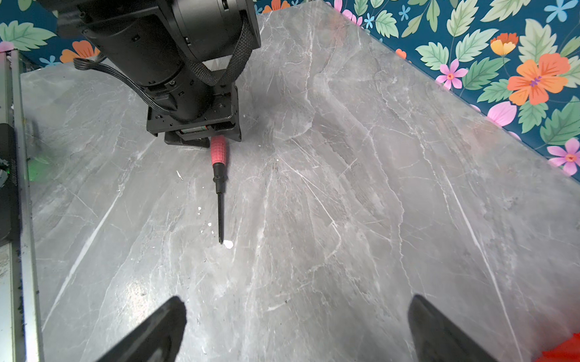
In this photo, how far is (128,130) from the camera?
36.7 cm

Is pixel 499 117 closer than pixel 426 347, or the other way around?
pixel 426 347

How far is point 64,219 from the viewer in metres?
0.288

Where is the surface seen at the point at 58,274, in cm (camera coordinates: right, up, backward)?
(-25.8, -9.8, -25.7)

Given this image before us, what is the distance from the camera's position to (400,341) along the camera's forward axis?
0.780 feet

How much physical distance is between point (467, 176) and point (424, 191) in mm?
85

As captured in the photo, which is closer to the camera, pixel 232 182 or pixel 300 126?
pixel 232 182

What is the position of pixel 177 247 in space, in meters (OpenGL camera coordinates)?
(-0.136, -0.076, -0.277)

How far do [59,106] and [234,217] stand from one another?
1.198ft

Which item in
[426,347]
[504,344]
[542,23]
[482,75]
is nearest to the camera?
[426,347]

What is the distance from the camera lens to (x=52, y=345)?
0.740 feet

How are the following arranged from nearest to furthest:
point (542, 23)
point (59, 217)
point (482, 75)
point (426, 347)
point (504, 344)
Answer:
point (426, 347)
point (504, 344)
point (59, 217)
point (542, 23)
point (482, 75)

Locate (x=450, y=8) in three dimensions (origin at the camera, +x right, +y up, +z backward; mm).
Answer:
(320, 323, -436)

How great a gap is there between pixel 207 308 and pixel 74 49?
609 millimetres

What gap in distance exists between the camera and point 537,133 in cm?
40.1

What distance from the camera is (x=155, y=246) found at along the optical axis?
27.6cm

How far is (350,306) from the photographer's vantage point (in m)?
0.253

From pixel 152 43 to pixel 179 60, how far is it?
27 mm

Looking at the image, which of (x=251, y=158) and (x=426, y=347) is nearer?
(x=426, y=347)

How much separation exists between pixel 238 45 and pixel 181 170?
0.698 ft

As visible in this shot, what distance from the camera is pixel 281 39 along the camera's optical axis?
534 millimetres

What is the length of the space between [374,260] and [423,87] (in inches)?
14.76

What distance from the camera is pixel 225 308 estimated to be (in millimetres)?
247
